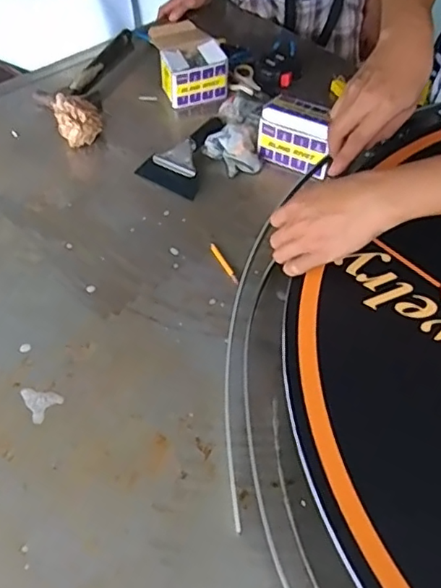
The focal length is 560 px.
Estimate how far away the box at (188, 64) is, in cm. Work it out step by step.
Opposite edges: (181, 21), (202, 104)
Real span ≈ 17.2 cm
Span in the image = sqrt((202 - 181)^2 + (104 - 21)^2) = 86 px
Distance from the camera = focal length * real span / span in the image = 560 * 17.2 / 86 = 112.0 cm
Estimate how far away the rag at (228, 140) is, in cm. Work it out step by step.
Opposite edges: (232, 94), (231, 178)
Real span ≈ 15.2 cm
Span in the image = sqrt((232 - 231)^2 + (178 - 94)^2) = 84 px
Distance from the camera = focal length * real span / span in the image = 560 * 15.2 / 84 = 101.3 cm
